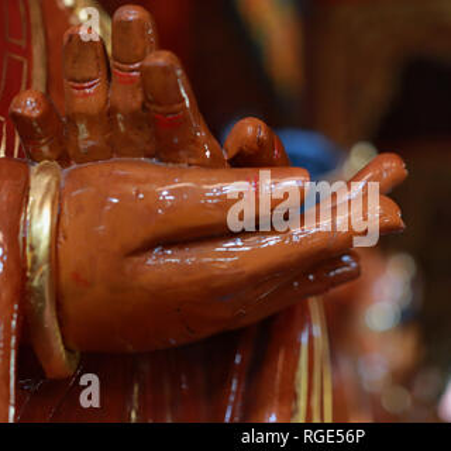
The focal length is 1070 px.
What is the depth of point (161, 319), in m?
0.371
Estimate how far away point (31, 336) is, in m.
0.358
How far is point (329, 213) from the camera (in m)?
0.380
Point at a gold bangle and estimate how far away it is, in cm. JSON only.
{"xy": [45, 271], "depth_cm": 35.5}
